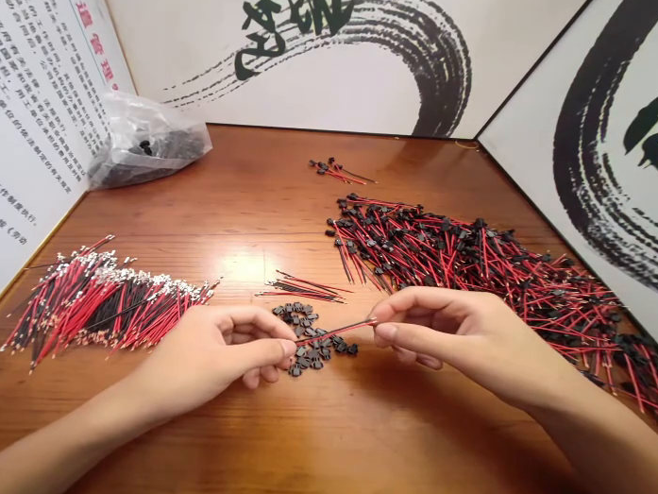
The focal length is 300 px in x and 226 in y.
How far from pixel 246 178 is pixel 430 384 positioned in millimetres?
395

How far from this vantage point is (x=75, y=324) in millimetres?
220

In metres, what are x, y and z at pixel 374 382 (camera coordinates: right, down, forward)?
(0.036, 0.152, 0.261)

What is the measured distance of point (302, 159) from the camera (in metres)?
0.505

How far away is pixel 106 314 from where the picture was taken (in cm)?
22.8

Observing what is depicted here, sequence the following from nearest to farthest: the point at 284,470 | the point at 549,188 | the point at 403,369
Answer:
the point at 284,470
the point at 403,369
the point at 549,188

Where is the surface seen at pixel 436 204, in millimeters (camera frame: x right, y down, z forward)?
(141, -75, 470)

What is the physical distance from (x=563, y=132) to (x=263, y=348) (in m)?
0.538

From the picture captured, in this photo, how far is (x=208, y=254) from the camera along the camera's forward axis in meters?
0.321

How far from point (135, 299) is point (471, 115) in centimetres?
66.7

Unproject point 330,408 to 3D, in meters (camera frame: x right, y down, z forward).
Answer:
(0.000, 0.171, 0.236)

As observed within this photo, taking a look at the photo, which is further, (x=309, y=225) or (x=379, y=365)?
(x=309, y=225)

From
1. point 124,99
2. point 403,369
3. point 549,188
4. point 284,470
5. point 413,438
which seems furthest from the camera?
point 549,188

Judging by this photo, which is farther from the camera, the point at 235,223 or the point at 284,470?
the point at 235,223

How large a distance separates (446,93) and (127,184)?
1.750 feet

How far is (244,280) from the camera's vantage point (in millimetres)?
308

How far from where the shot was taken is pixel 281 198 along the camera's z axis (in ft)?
1.381

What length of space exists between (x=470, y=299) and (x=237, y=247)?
233 millimetres

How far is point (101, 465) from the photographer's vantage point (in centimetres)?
17.3

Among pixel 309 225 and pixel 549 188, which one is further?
pixel 549 188

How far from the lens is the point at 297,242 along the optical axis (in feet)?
1.193

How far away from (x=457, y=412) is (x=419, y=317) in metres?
0.114

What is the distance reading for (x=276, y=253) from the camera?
34.4 cm
